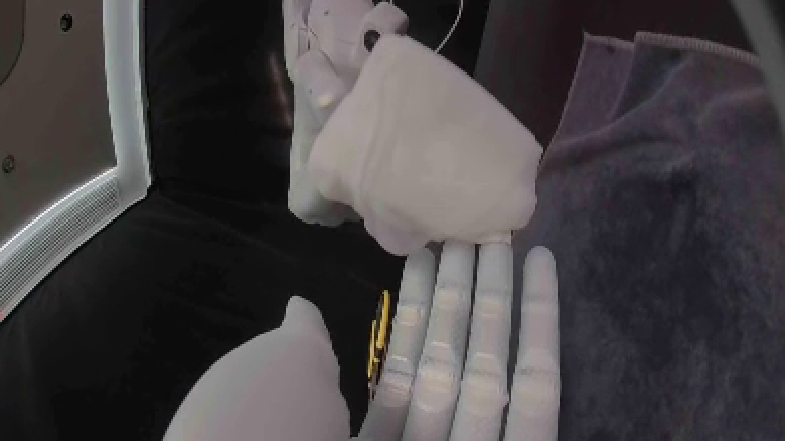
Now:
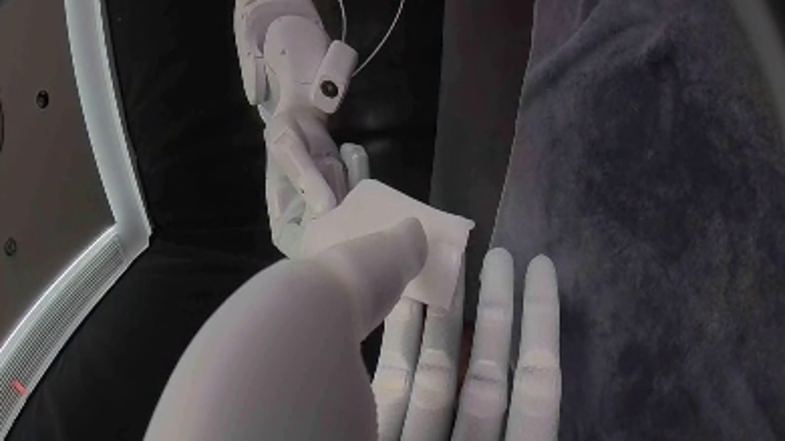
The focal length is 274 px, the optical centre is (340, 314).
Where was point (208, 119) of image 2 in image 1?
[227, 87]
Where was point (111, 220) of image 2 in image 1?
[113, 161]
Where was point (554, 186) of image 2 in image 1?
[557, 260]
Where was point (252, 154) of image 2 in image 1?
[264, 132]
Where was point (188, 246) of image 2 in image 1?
[185, 207]
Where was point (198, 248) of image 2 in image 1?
[195, 212]
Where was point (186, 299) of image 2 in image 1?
[175, 260]
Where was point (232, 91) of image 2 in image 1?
[250, 67]
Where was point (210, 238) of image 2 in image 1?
[208, 205]
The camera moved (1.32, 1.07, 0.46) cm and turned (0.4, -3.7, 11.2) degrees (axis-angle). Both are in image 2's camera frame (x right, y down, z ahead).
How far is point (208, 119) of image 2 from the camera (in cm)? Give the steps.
Same point in image 1: (227, 87)
Lens distortion: too large to triangulate
Depth ≈ 108.3 cm
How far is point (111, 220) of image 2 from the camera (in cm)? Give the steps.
Same point in image 1: (113, 161)
Lens distortion: too large to triangulate
Depth ≈ 118.2 cm
